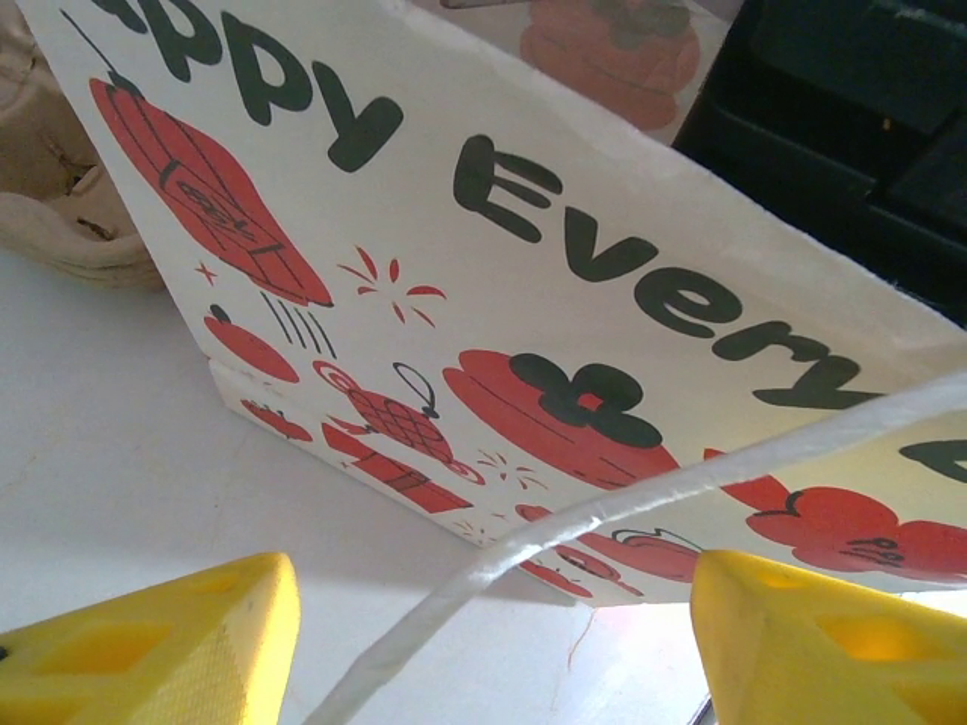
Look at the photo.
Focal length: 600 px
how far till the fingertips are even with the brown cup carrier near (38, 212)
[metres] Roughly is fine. Around 0.18 metres
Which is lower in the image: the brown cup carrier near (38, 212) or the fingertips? The fingertips
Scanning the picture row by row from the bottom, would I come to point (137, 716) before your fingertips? Yes
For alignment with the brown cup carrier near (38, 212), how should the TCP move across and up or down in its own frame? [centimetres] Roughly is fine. Left 19 centimetres, up 2 centimetres
